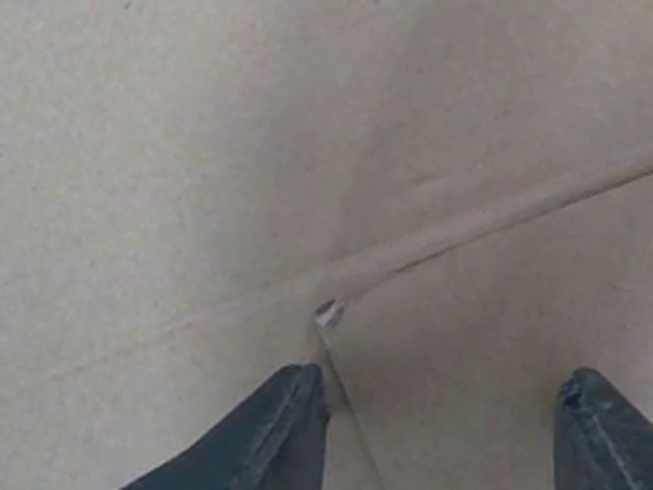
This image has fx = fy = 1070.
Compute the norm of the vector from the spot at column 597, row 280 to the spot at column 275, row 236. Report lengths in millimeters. 45
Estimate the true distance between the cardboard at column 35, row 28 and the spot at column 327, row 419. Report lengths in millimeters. 66
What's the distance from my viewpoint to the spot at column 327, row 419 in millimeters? 150
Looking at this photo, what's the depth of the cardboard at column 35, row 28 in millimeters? 149
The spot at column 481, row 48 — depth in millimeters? 141
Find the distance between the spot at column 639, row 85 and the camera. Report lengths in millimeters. 139
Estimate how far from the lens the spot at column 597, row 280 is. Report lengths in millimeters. 144
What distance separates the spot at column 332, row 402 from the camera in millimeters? 153
